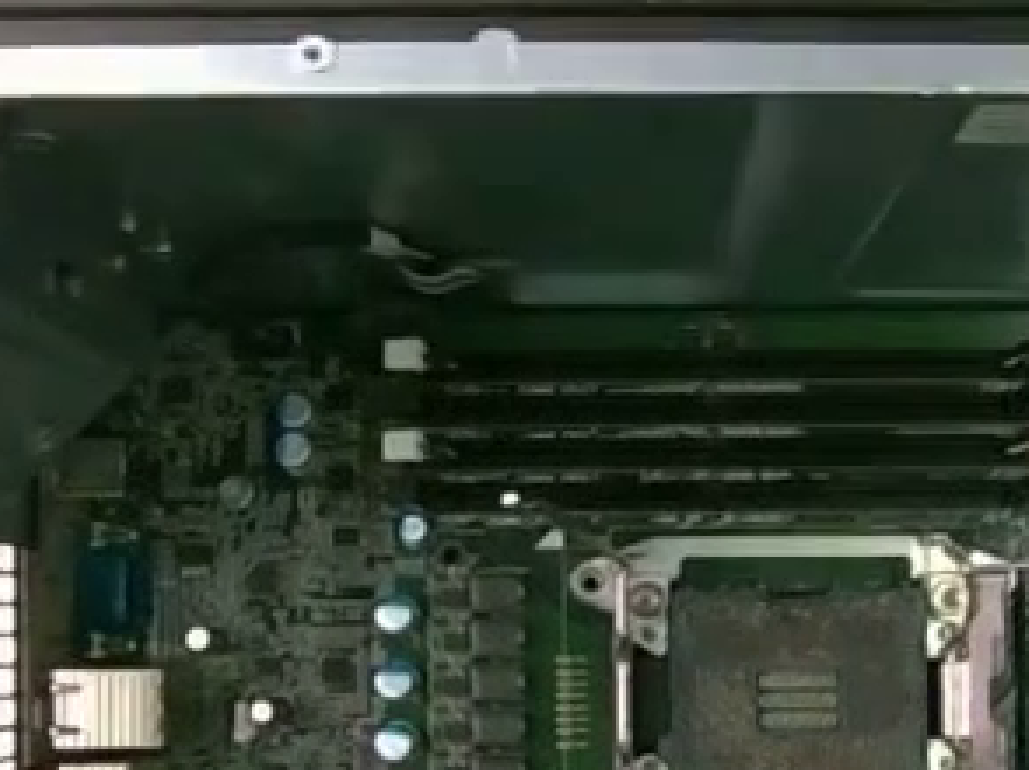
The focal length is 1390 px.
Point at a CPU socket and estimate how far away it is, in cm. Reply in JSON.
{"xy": [813, 684], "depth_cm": 32.0}
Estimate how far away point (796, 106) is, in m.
0.180
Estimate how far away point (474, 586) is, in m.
0.318
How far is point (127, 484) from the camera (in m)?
0.299
